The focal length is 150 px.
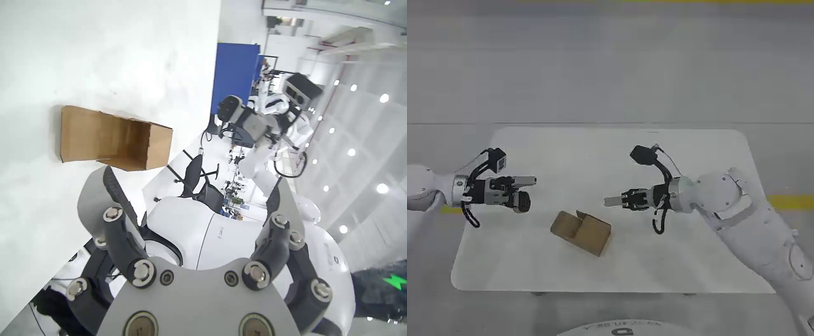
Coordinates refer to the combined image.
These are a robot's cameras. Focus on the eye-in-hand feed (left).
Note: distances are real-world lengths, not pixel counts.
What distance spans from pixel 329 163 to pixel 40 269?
26.689 feet

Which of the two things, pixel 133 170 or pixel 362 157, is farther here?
pixel 362 157

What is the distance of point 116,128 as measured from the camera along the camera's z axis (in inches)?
10.79

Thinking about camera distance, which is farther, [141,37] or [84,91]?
[141,37]

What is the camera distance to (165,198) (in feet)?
1.842

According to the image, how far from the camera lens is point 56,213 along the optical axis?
21.5 centimetres

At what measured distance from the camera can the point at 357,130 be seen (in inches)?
197.38

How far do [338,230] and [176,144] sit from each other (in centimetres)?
730.3

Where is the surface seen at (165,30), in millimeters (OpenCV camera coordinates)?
(-76, -322, 328)

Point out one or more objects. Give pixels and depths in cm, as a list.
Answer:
- carton (105,140): 25.9 cm

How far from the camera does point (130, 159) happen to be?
29.9cm

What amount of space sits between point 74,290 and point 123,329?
35 millimetres

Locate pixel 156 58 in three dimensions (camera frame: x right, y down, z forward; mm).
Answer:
(-93, -258, 334)

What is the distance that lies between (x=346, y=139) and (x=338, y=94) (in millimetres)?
2165

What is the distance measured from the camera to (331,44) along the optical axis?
524.1cm

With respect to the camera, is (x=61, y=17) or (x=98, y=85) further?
(x=98, y=85)

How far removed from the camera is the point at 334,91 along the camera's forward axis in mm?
6251

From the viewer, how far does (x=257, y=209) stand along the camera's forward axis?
6627 mm
